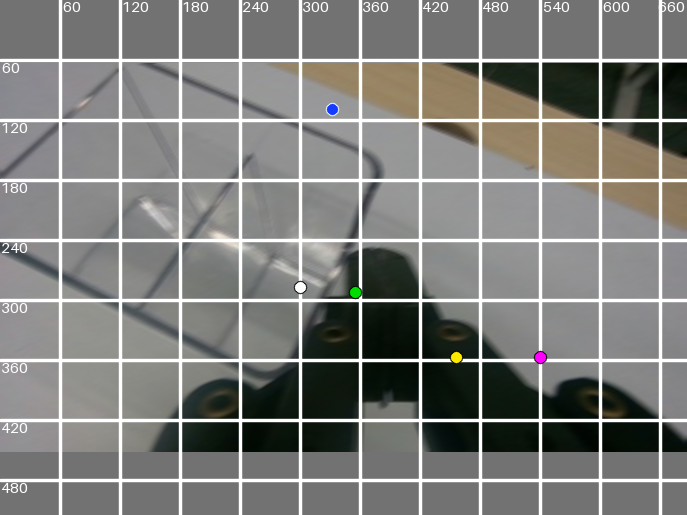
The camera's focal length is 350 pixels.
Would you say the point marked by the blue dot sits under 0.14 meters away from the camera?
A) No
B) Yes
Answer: A
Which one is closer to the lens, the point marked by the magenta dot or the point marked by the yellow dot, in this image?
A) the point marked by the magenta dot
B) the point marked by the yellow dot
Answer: B
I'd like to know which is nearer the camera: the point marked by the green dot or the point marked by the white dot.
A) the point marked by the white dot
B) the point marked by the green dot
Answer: B
